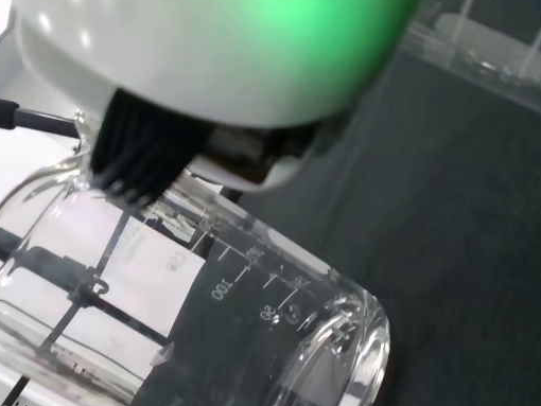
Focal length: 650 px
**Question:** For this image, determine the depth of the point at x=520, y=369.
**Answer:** about 12.1 cm

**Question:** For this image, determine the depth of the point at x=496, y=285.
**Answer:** about 14.4 cm

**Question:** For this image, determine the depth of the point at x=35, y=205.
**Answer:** about 14.0 cm

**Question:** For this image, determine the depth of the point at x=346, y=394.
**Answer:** about 16.3 cm

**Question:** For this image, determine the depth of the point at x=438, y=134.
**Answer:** about 23.4 cm

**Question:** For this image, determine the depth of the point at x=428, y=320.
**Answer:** about 16.1 cm

